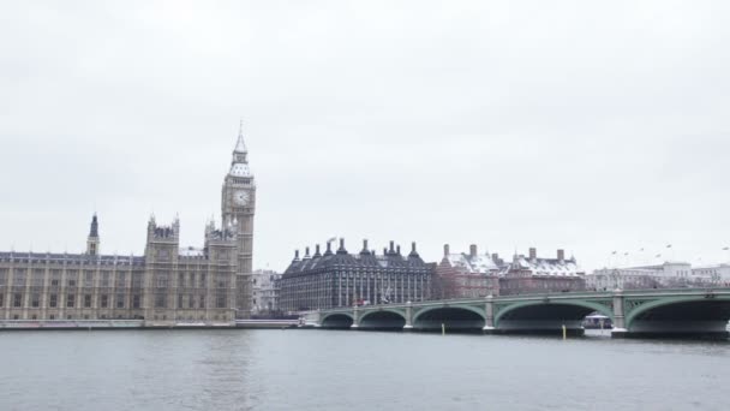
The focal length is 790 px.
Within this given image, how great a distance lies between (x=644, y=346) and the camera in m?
74.8

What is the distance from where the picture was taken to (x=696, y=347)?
7312 cm

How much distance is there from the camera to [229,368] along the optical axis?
58.1 m

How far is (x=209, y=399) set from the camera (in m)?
40.5

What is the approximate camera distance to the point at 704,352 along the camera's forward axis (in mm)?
66438

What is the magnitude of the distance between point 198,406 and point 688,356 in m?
41.9

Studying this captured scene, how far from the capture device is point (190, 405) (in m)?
38.6

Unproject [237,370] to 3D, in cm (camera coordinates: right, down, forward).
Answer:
(-913, 1179, 5612)

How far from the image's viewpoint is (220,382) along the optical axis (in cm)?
4778

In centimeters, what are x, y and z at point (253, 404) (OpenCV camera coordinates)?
(-553, 990, 3916)

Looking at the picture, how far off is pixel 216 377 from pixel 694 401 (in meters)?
28.4

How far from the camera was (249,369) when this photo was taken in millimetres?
57438

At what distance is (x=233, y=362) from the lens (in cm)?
6384

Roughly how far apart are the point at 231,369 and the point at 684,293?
44162mm

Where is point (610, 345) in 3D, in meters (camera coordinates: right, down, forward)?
(24.41, 13.91, 78.12)
